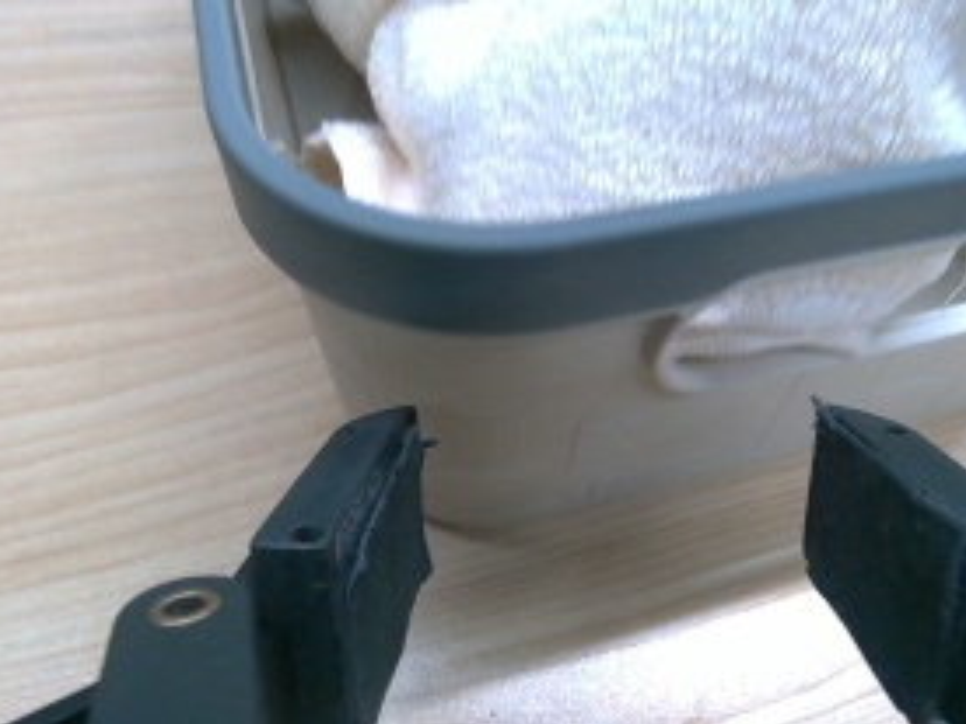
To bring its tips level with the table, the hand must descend 5.5 cm.
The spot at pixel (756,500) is 0.0 cm above the table.
